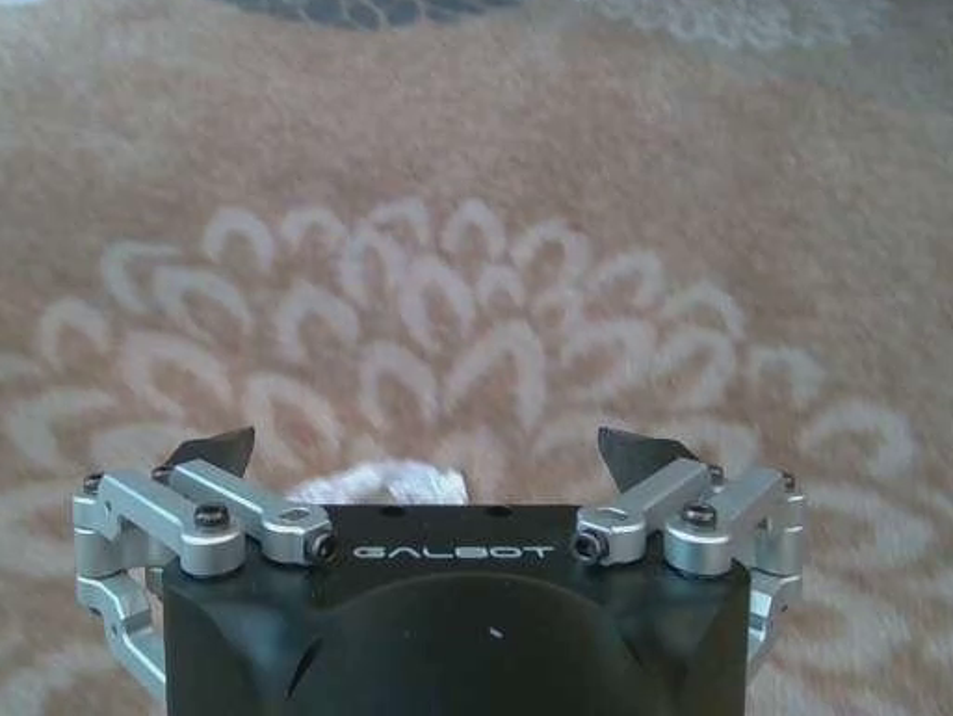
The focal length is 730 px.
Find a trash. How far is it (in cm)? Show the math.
Pixel: (374, 482)
Opposite edges: (307, 481), (465, 481)
Span in pixels = 465 − 307 = 158 px
Physical span ≈ 6.2 cm
Depth = focal length × physical span / span in pixels = 730 × 6.2 / 158 = 28.6 cm
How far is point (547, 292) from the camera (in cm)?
36.8
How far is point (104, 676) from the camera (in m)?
0.23
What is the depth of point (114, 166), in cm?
43.0
